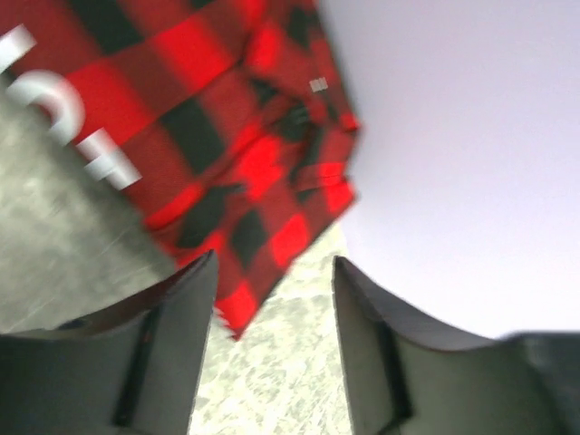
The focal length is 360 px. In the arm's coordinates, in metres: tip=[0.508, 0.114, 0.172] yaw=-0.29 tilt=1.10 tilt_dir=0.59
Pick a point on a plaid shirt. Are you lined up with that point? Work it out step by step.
Plaid shirt: pixel (218, 94)
Where the gripper would land if lowered straight down: (161, 237)
Offset right in the image ≈ 0.048 m
Offset up in the image ≈ 0.088 m
Image right, in the arm's axes = (cos(yaw), sin(yaw)) = (cos(-0.29), sin(-0.29)) = (0.958, -0.286)
Image up, in the arm's axes = (-sin(yaw), cos(yaw)) = (0.286, 0.958)
Move = offset right * image right + offset up * image up = 0.048 * (0.958, -0.286) + 0.088 * (0.286, 0.958) = (0.071, 0.071) m
Target = tip + move = (0.508, 0.114) + (0.071, 0.071) = (0.579, 0.185) m
Distance to move = sqrt(0.071^2 + 0.071^2) = 0.100 m
Lined up (within 0.02 m)? 0.100 >= 0.02, so no
